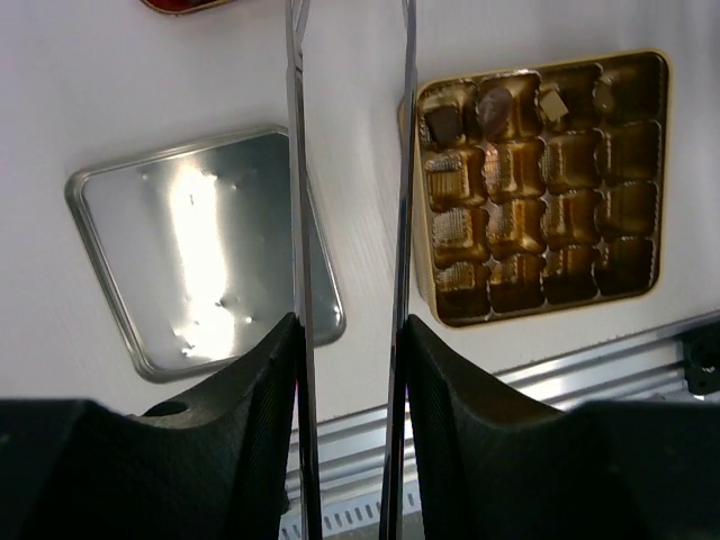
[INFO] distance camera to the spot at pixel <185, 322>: 0.377 m
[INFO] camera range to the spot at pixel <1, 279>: 0.354 m
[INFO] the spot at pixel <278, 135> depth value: 0.341 m
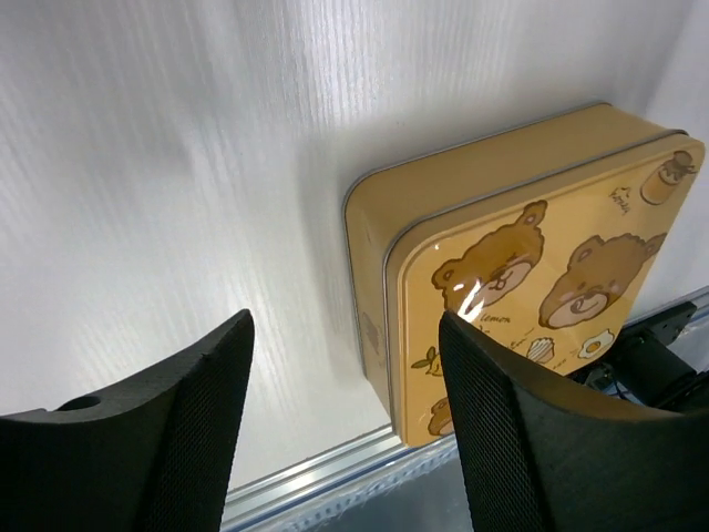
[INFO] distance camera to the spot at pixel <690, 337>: 0.582 m
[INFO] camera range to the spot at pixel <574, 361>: 0.313 m
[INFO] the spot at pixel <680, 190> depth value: 0.231 m
